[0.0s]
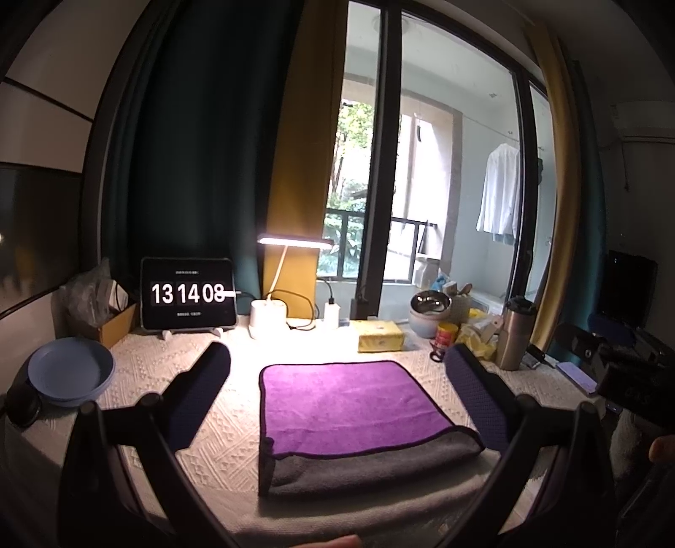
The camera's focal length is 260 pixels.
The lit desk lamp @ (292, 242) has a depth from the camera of 51 centimeters.
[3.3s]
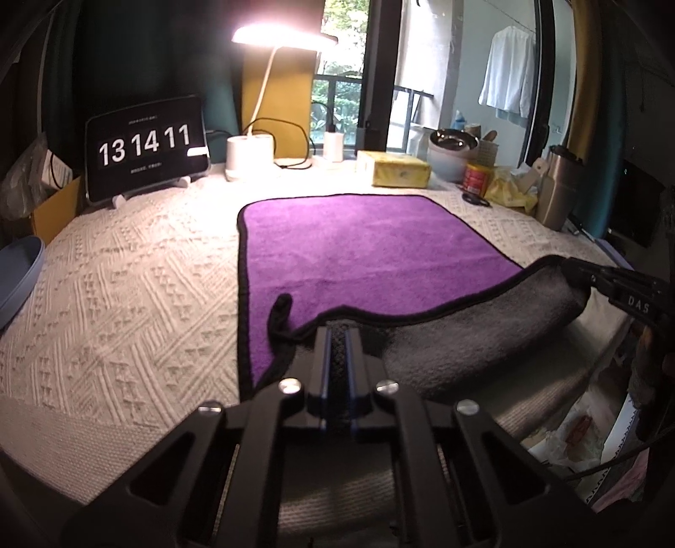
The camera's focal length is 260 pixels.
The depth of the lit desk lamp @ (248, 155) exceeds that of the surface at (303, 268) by 21 centimeters.
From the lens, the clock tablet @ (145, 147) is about 34 centimeters away.
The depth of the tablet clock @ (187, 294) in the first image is 56 centimeters.
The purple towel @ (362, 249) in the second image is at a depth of 25 centimeters.
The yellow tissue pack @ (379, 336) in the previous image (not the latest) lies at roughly 59 centimeters from the camera.
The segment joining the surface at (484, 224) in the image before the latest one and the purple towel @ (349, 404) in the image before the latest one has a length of 207 centimeters.
